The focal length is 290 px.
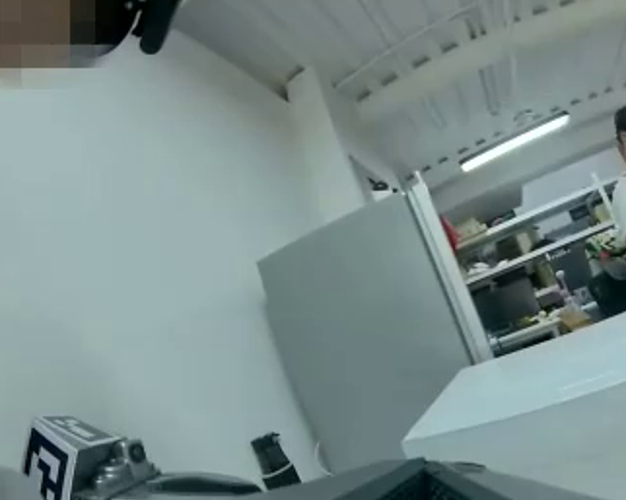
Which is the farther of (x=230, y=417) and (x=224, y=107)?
(x=224, y=107)

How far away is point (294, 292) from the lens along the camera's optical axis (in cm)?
89.0

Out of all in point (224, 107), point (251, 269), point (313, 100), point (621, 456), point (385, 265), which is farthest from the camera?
point (313, 100)

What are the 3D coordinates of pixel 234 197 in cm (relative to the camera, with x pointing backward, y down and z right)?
(-122.9, -20.6, -31.0)

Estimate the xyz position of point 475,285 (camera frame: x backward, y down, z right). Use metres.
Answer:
(-3.214, 0.381, 1.966)

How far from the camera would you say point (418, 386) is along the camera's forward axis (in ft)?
2.129

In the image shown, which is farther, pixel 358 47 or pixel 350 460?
pixel 358 47

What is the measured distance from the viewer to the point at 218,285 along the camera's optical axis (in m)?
0.963

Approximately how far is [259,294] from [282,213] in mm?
484

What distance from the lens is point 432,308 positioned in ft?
2.193

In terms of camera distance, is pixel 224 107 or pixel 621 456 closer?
pixel 621 456

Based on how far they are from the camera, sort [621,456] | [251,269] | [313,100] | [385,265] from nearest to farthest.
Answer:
[621,456]
[385,265]
[251,269]
[313,100]

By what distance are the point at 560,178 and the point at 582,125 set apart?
76.0cm

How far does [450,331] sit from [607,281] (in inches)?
54.75

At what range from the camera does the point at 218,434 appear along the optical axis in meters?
0.684

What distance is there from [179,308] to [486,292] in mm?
3292

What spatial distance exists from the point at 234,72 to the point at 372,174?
1.023 meters

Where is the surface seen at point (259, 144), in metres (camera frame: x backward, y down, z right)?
(-1.560, -0.525, -0.281)

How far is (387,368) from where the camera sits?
0.701m

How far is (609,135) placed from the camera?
241.4 centimetres

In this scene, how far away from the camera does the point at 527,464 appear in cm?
18.3

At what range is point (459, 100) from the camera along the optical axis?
2481 mm

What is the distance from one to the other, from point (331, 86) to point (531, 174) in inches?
105.28
